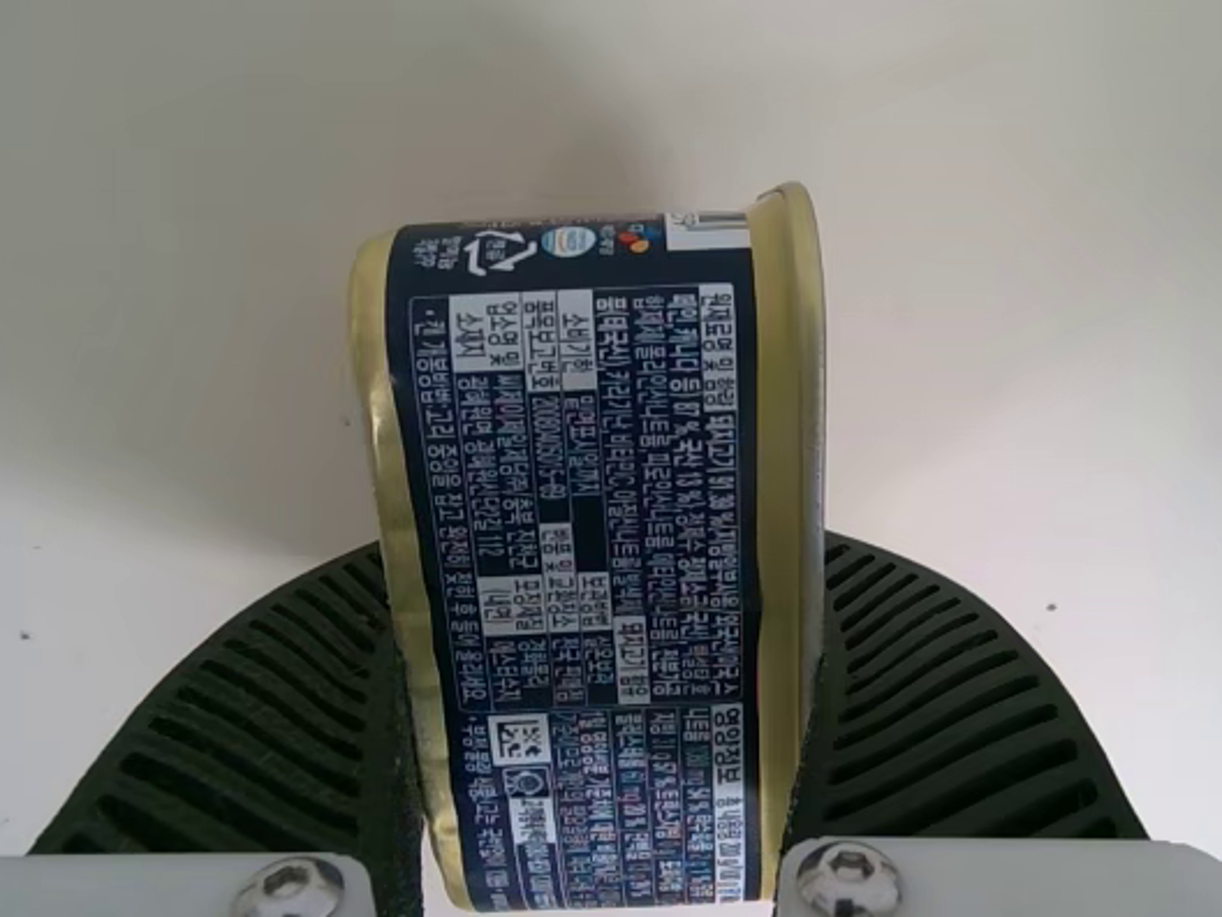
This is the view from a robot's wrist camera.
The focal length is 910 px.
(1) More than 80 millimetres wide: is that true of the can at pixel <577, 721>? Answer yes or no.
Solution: No
